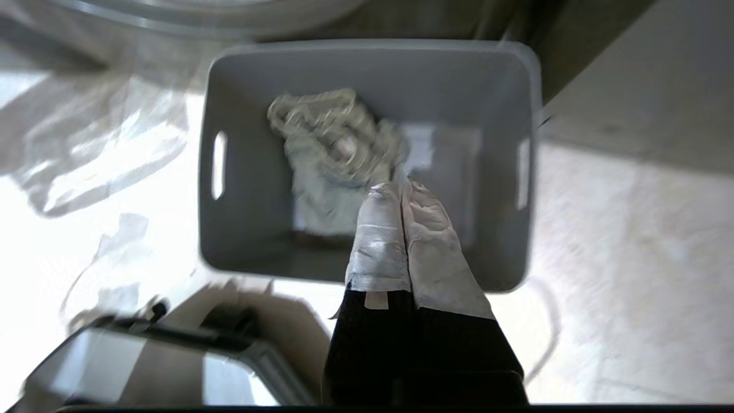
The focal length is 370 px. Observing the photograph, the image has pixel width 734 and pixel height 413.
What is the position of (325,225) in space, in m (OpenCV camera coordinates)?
(-0.076, 0.034, 0.657)

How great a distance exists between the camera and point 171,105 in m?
0.758

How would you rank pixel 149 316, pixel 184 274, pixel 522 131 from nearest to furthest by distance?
pixel 522 131, pixel 149 316, pixel 184 274

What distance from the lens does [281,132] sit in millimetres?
585

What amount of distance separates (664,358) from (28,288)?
1241 millimetres

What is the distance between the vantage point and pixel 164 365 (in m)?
0.470

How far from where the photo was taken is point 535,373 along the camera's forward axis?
0.643 m

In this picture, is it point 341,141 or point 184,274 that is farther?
point 184,274

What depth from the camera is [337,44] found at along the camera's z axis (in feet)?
1.340

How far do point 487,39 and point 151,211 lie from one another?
703mm

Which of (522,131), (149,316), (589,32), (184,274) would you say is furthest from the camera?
(184,274)

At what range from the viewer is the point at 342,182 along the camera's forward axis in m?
0.633

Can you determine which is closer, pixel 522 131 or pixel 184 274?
pixel 522 131

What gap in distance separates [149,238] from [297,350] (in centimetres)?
37.9

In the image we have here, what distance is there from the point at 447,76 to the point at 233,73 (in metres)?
0.266

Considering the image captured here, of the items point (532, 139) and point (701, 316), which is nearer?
point (532, 139)

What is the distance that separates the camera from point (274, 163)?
605mm

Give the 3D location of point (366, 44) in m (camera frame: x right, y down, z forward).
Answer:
(-0.002, -0.175, 0.403)

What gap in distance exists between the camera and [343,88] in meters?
0.519

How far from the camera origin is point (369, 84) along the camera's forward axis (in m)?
0.500

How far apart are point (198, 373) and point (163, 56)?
44.5 centimetres

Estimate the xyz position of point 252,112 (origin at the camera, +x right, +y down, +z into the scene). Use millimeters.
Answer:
(-165, -133, 527)

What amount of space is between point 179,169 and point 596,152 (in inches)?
30.81
